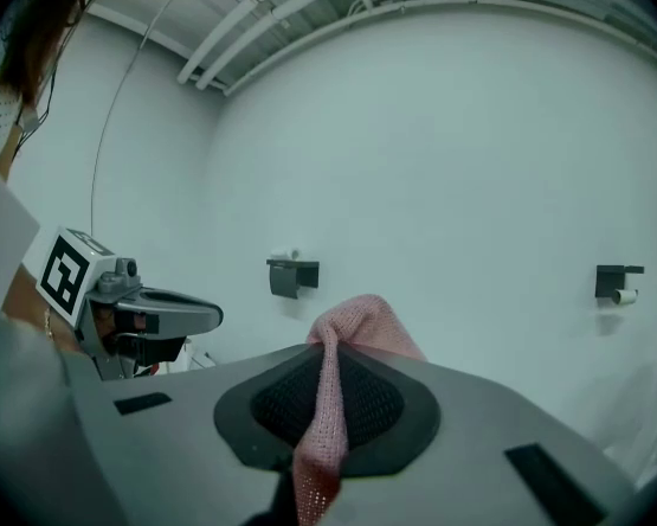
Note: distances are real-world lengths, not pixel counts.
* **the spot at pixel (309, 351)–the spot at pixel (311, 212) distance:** 25.3 inches
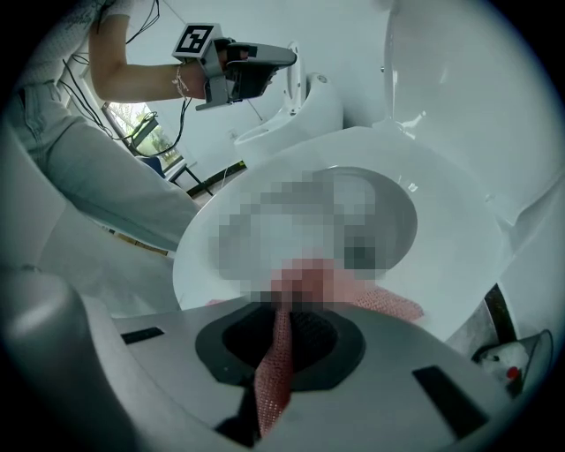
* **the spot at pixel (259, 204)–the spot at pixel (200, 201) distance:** 55.7 inches
